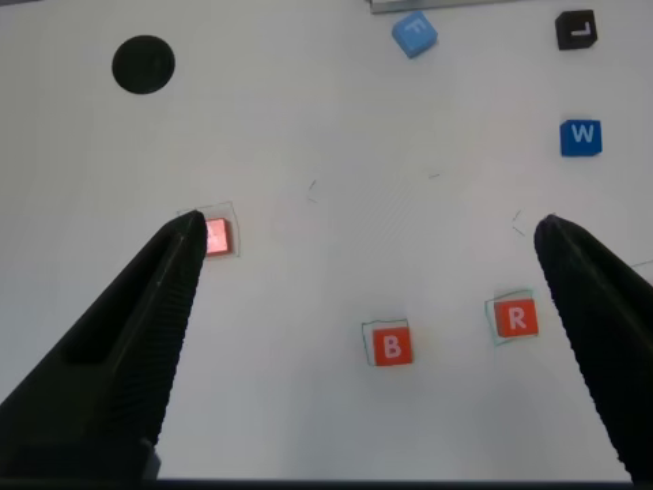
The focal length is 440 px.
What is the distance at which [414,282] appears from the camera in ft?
1.258

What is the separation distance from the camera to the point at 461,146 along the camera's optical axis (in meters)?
0.397

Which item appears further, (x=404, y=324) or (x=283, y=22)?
(x=283, y=22)

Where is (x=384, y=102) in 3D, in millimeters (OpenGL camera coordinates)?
(54, 131, -403)

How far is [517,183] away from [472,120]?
7.0 centimetres

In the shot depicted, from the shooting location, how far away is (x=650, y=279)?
15.07 inches

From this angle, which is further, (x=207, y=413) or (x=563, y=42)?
(x=563, y=42)

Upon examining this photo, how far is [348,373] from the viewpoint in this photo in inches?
14.73

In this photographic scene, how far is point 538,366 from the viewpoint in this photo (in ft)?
1.226

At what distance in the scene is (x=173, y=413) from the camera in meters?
0.371

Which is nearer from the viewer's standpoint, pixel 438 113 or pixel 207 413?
pixel 207 413

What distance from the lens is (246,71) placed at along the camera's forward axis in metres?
0.407

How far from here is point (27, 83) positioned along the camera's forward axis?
40.9 cm

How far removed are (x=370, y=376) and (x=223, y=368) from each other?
0.411ft

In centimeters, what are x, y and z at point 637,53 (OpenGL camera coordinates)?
(29.5, 18.1, -40.7)

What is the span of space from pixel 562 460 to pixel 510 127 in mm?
293

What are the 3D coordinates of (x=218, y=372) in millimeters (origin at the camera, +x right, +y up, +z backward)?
(-92, -108, -375)

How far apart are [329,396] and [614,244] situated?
28.6cm

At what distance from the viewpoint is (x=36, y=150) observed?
0.401 meters

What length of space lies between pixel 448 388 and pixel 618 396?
0.302 meters
